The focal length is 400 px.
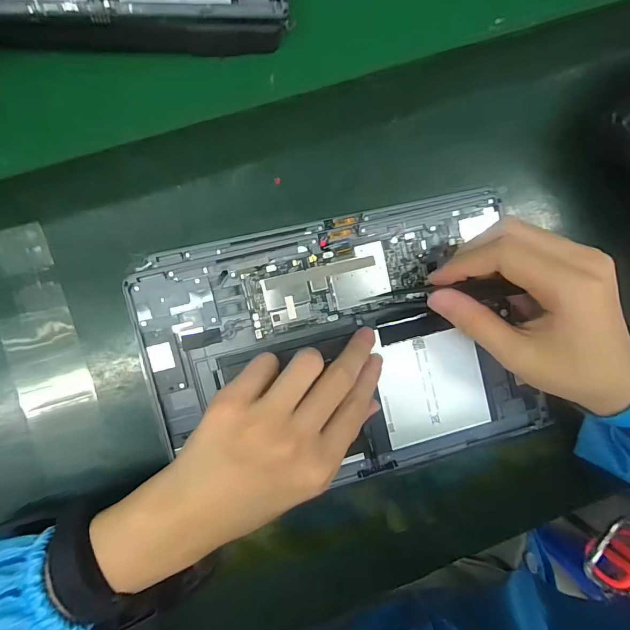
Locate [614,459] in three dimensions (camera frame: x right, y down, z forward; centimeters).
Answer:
(22.3, 10.8, 29.5)

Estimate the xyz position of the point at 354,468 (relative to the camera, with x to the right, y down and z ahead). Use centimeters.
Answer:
(2.6, 10.3, 26.7)

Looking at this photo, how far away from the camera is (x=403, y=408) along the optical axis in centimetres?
27.0

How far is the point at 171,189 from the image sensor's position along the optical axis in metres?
0.294

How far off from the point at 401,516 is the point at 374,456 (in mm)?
206

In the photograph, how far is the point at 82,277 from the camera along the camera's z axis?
286 millimetres

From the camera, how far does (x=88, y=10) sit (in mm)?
254

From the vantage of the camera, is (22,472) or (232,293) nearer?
(232,293)

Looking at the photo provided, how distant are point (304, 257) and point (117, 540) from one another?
0.195 meters

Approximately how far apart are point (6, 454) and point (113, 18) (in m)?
0.308

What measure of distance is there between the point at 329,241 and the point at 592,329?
155mm

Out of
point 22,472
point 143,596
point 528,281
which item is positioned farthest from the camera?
point 22,472

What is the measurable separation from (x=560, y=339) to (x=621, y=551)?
0.707 metres

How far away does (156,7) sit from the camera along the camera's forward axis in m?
0.264

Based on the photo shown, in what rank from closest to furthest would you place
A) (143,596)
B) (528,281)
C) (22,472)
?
(528,281) < (143,596) < (22,472)

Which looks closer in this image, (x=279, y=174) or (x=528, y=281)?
(x=528, y=281)

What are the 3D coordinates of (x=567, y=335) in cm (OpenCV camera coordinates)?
(13.4, 1.1, 21.1)

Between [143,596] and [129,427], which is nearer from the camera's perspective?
[143,596]

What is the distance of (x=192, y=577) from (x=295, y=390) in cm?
15.3

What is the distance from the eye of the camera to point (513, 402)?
0.919ft

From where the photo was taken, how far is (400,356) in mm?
269

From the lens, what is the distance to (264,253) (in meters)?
0.254

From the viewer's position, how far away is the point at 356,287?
0.863 ft
